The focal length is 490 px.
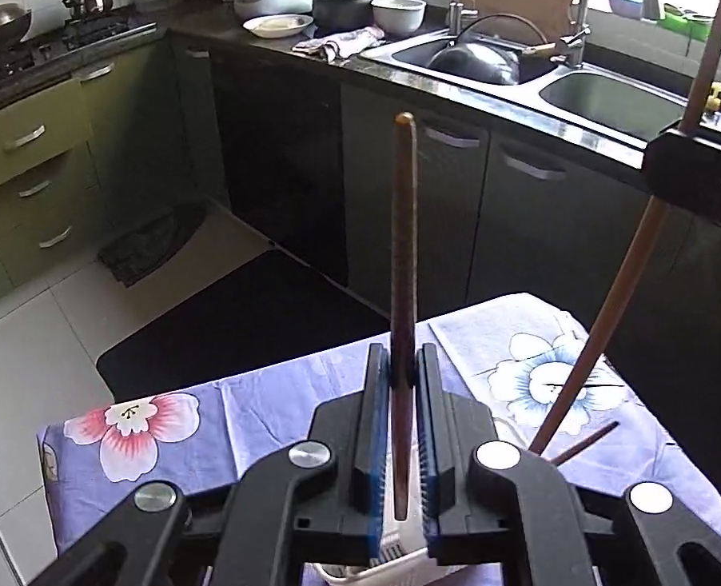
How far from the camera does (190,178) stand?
1903 millimetres

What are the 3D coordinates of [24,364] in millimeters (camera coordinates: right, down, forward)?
(-1148, 273, 1384)

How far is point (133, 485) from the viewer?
41.8 cm

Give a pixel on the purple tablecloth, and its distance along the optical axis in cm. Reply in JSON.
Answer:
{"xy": [276, 404], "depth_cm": 49.0}

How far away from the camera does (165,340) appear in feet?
4.790

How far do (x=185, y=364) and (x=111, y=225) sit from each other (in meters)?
0.728

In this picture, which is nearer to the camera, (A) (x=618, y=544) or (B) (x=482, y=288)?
(A) (x=618, y=544)

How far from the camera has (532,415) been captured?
1.541ft

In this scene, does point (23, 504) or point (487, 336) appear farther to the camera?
point (23, 504)

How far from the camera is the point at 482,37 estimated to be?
3.805ft

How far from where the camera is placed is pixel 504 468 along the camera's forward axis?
75mm

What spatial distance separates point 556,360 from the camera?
518 millimetres

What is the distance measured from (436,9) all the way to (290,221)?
0.820 meters

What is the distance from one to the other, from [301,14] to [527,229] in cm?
95.4

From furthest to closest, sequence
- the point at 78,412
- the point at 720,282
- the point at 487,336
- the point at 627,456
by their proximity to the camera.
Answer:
the point at 78,412, the point at 720,282, the point at 487,336, the point at 627,456

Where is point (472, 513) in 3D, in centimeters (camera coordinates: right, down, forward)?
(1.7, 3.5, 7.1)

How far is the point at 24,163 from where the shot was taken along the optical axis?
4.056 ft

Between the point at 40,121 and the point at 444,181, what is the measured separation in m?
1.223
